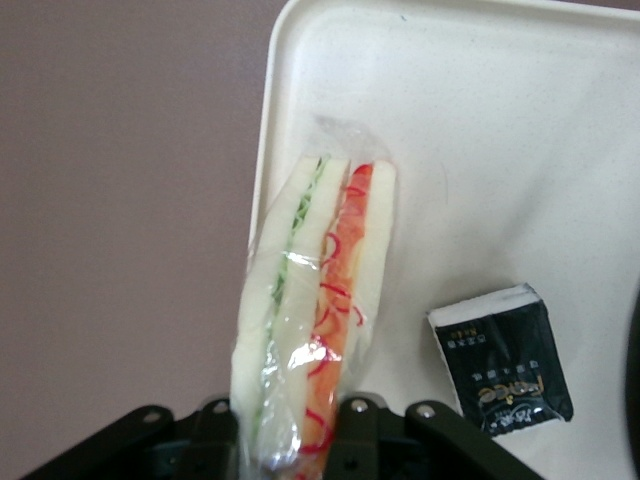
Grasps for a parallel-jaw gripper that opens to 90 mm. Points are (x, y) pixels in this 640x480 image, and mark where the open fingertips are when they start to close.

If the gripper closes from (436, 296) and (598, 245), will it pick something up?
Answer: No

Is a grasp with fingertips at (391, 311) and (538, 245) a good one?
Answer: No

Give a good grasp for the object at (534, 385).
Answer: [[422, 368], [564, 333]]

